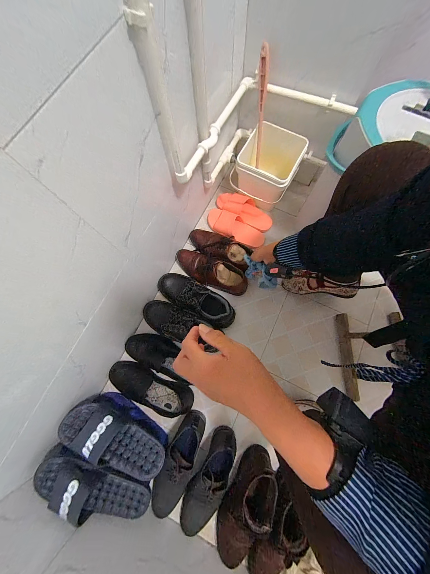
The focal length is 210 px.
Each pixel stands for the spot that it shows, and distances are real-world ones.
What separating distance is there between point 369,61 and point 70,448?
1.190m

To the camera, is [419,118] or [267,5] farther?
[267,5]

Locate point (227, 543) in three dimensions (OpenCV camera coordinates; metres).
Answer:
(0.038, 0.744, 0.598)

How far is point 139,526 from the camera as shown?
1.756 ft

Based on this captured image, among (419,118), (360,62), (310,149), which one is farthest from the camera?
(310,149)

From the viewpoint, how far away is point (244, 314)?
76.1cm

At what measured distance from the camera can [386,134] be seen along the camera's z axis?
436mm

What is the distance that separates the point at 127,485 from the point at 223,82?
3.876ft

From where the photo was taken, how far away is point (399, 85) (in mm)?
456

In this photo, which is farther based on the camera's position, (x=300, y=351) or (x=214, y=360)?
(x=300, y=351)

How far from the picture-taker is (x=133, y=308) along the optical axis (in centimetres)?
77.0

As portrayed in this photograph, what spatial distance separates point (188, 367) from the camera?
0.849 feet

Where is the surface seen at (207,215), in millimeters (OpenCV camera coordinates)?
(-31, -298, 858)

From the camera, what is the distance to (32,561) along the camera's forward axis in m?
0.391

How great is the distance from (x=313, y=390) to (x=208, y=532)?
524 mm

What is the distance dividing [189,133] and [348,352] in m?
0.807

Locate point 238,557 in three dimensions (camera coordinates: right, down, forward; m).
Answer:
(0.065, 0.752, 0.574)

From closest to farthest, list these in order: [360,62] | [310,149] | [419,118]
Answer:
[419,118] → [360,62] → [310,149]

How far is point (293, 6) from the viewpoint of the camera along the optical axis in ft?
1.752

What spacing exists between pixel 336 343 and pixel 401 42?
0.782 m

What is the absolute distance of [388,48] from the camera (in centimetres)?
47.1

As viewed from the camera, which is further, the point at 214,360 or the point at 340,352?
the point at 340,352

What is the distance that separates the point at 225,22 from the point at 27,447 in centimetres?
122.2
